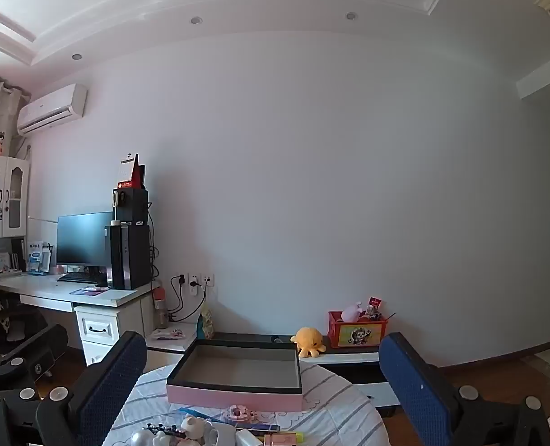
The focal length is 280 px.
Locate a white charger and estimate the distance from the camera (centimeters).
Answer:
[250, 444], 32.5 centimeters

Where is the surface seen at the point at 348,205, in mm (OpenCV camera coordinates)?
(460, -116, 1712)

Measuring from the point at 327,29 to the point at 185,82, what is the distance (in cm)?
114.5

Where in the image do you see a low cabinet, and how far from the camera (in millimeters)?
[347,358], 1329 millimeters

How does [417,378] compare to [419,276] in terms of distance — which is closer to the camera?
[417,378]

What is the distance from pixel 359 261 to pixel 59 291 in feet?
6.08

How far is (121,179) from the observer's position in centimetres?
149.7

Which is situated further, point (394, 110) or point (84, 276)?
point (394, 110)

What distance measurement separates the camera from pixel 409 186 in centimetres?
171.1

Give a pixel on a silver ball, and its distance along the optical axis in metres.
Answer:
(141, 441), 0.298 metres

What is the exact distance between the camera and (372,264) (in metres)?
1.69

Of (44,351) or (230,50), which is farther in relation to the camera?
(230,50)

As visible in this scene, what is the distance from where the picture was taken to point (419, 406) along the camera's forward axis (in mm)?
68

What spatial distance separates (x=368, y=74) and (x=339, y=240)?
124.6 centimetres

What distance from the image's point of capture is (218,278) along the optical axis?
67.21 inches

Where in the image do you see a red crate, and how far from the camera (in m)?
[354, 328], 1.467 m

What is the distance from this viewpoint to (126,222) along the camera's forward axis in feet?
4.76

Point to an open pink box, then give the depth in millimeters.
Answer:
(235, 396), 466 millimeters

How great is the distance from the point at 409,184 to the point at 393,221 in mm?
282

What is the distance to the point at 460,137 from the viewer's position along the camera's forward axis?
172.1cm

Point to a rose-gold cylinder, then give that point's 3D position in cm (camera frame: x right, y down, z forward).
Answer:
(280, 443), at (1.3, 33.5, 32.8)

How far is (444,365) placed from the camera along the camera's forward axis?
1.64 metres

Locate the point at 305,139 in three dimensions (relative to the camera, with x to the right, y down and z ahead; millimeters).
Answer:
(195, -545, 1741)
